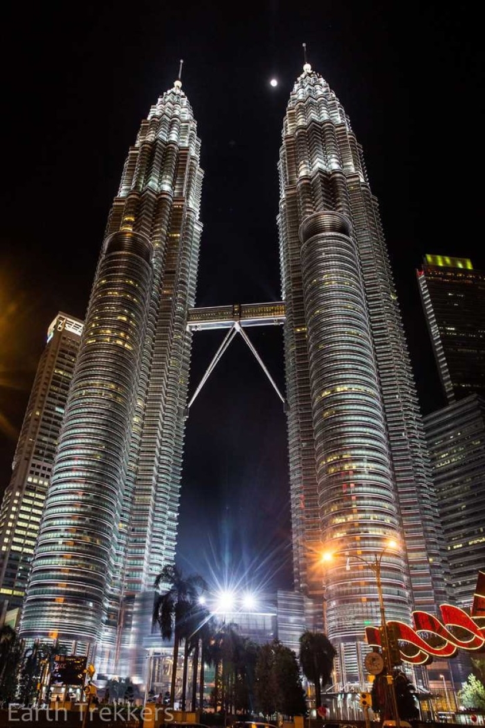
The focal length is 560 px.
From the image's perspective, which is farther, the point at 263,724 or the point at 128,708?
the point at 128,708

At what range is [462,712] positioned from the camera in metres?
50.7

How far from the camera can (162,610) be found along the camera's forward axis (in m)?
78.9

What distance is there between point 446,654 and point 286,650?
37752mm

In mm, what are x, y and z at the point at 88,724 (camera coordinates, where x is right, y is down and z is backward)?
(-10267, 23983, -37562)

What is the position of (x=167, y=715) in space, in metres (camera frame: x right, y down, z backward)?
(-5.63, 26.26, -42.16)

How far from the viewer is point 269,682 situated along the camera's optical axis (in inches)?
2953

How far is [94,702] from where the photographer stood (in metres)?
42.5

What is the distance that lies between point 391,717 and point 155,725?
19.3 m

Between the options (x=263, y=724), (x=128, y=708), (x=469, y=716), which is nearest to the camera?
(x=263, y=724)

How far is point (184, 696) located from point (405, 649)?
108 feet

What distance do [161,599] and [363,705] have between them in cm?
5189

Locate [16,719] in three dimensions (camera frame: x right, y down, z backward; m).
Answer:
(-14.40, 22.59, -35.84)

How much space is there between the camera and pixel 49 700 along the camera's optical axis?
2778 inches

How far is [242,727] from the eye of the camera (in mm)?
36156

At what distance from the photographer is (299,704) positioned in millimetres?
69625

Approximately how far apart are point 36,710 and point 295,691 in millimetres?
40802

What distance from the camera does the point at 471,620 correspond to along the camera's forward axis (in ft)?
150

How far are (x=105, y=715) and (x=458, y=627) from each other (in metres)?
29.2

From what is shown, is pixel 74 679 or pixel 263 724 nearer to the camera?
pixel 263 724

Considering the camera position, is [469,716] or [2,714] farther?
[469,716]

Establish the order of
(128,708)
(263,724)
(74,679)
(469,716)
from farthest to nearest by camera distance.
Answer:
(469,716)
(74,679)
(128,708)
(263,724)

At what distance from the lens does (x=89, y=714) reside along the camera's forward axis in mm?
39250
